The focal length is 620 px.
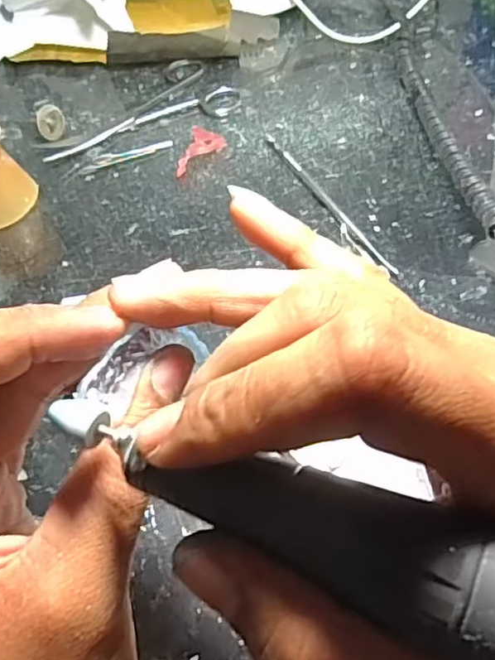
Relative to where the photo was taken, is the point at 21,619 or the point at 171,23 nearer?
the point at 21,619

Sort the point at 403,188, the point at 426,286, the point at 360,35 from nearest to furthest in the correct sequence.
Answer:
the point at 426,286, the point at 403,188, the point at 360,35

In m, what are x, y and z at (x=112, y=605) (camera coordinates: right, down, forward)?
(-0.031, 0.063, 0.143)

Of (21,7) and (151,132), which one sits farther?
(21,7)

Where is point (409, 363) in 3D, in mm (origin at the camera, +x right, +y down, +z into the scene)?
(26, 5, 99)

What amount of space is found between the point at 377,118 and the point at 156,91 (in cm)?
15.7

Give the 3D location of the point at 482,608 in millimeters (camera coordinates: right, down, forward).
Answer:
(40, 47, 102)

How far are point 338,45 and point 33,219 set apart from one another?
25.4cm

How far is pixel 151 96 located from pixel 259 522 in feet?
1.249

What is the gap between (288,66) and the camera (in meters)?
0.445

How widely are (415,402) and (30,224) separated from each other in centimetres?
32.5

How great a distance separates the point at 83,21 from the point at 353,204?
26.0cm

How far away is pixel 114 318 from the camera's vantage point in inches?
6.11

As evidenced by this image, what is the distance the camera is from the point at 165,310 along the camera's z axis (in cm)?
15.5

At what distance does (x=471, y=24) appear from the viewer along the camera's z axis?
1.472 feet

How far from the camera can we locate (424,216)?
0.345 metres

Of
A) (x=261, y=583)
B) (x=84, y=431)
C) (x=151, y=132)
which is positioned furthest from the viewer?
(x=151, y=132)

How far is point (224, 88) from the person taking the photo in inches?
16.86

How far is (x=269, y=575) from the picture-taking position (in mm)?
117

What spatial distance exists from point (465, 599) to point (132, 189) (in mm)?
328

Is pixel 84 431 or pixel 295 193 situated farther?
pixel 295 193

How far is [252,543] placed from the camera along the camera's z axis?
12.0cm

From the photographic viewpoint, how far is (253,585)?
0.116 m
